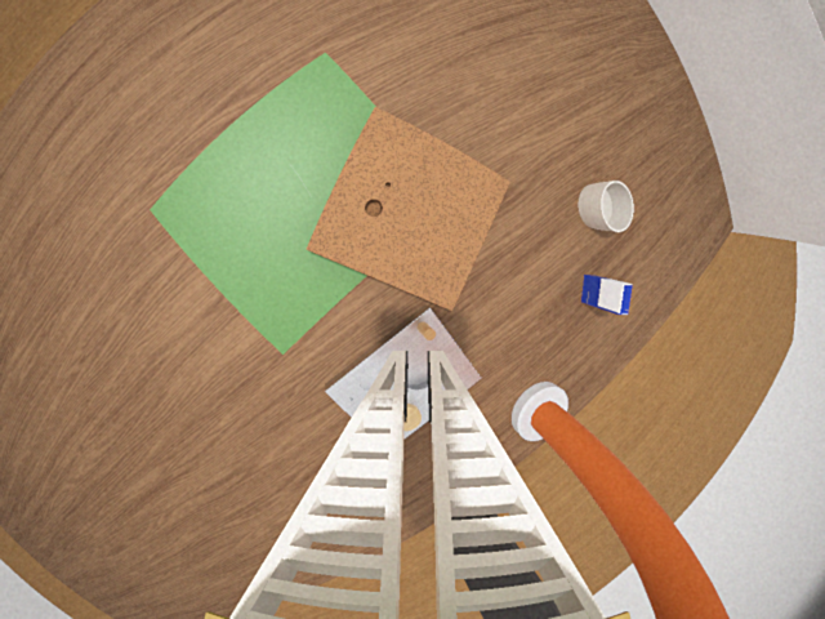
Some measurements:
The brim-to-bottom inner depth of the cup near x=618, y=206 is 0.039 m.
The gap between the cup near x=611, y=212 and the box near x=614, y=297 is 0.064 m.
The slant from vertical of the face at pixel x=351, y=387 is 90 degrees.
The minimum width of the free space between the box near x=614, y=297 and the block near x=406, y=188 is 0.174 m.
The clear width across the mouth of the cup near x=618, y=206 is 0.063 m.
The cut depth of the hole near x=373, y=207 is 0.015 m.
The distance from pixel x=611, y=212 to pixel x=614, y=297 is 0.132 m.
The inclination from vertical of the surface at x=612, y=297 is 0 degrees.
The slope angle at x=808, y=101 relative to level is 90 degrees.
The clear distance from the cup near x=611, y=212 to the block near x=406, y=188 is 0.122 m.
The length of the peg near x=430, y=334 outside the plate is 0.028 m.
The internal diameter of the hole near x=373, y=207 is 0.018 m.
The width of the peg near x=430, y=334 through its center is 0.012 m.
